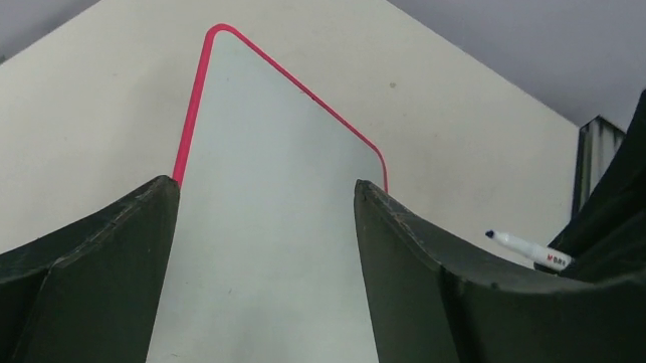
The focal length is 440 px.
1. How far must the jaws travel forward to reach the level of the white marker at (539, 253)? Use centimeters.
2.3
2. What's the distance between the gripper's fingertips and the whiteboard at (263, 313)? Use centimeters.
18.2
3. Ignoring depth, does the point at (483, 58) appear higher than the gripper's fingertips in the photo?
yes
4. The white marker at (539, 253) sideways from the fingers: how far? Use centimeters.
15.2 right
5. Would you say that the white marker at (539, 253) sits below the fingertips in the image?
yes
